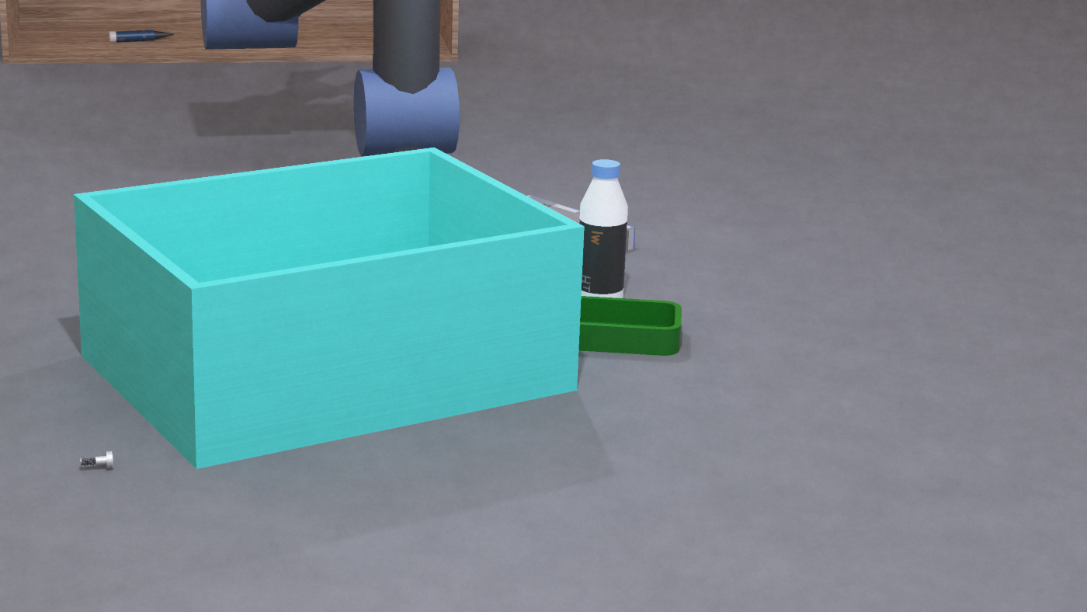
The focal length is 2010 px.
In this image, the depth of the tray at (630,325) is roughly 208 cm.
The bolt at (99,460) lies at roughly 177 cm from the camera.
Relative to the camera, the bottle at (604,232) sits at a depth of 218 cm.
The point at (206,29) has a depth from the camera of 256 cm.
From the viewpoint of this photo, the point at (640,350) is 208 cm away.
